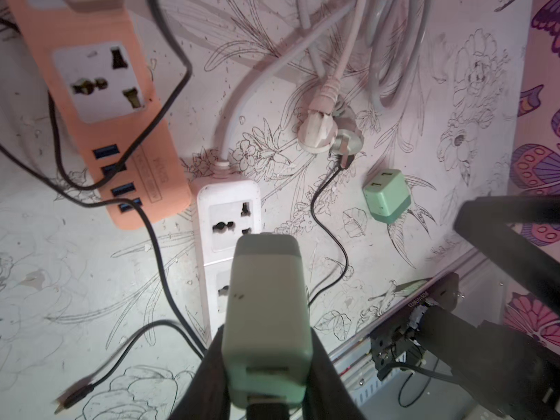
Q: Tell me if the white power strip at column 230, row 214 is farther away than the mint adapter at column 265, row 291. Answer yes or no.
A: yes
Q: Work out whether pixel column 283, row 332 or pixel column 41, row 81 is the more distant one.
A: pixel column 41, row 81
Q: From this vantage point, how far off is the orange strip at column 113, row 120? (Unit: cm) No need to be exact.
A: 13
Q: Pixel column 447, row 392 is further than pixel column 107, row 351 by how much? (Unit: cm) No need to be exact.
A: 35
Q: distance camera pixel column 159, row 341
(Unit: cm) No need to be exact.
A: 20
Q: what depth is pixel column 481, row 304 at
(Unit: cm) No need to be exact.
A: 52
